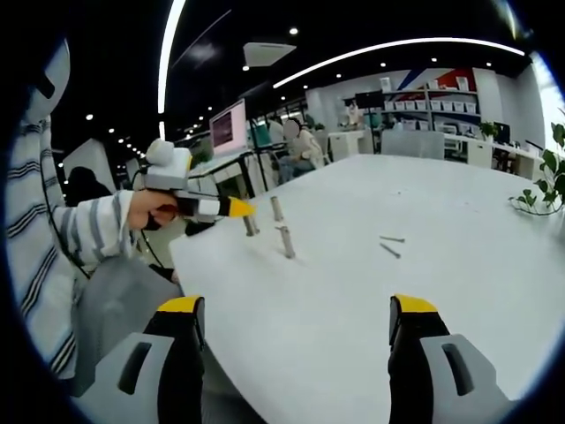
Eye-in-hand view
Find which of the point at (342, 282) and the point at (372, 234) lies farther from the camera.
A) the point at (342, 282) B) the point at (372, 234)
=> B
depth from camera for the point at (262, 181)
A) 156.0 cm B) 109.7 cm C) 221.8 cm
=> C
Estimate the distance between the camera and the point at (339, 232).
A) 38.9 cm B) 26.5 cm C) 56.9 cm
=> A
Is the point at (166, 189) more distant from the camera than 40 cm?
A) No B) Yes
=> A
How far would I have to move to get from the point at (339, 232) to the point at (443, 281) in a straight line?
A) 23.6 cm B) 11.6 cm C) 5.7 cm
=> A
